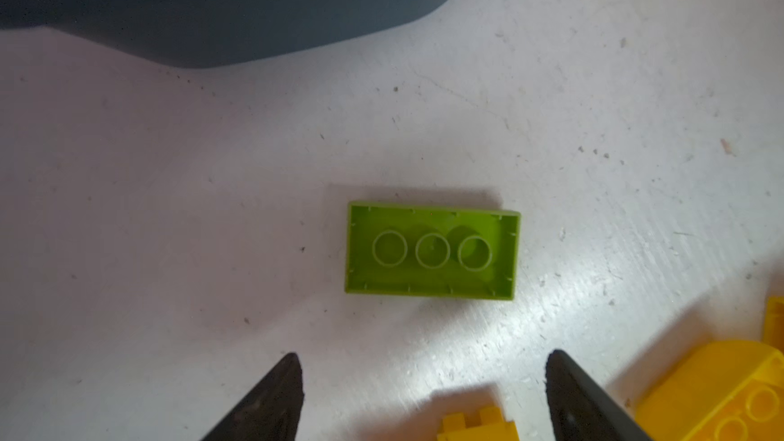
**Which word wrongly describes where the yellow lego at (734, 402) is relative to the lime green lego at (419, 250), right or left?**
Left.

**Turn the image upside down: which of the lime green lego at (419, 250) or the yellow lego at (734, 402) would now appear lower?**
The lime green lego.

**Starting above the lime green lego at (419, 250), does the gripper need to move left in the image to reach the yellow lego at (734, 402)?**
No.

